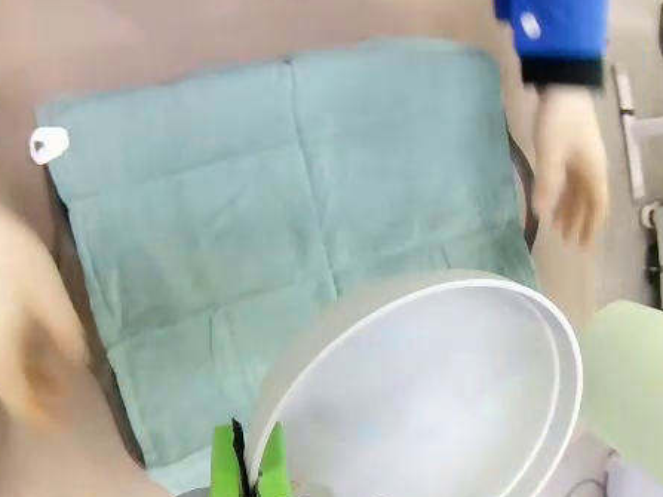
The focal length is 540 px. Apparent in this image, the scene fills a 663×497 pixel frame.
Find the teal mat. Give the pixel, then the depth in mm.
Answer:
(295,211), 432 mm

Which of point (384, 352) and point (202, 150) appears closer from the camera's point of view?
point (384, 352)

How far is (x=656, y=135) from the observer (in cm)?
184.0

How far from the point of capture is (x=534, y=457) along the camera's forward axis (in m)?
0.171

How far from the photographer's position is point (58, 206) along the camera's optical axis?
374 millimetres

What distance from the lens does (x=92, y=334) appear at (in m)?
0.390

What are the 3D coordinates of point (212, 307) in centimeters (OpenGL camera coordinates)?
(-9.3, -4.6, -41.4)

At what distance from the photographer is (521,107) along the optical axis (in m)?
0.516

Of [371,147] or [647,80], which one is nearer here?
[371,147]

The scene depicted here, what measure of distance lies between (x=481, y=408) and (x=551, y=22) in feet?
1.097

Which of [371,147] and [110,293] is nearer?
[110,293]

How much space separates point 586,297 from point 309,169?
13.98 inches

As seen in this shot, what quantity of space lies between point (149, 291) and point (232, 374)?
9.5 cm

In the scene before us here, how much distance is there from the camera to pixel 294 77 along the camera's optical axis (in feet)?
1.337

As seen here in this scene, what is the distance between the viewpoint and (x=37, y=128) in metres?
0.340

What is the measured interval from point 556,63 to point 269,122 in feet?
0.785

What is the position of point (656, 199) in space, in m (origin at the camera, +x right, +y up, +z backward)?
(1.277, 0.199, -1.848)

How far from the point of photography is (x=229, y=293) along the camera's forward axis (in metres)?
0.418
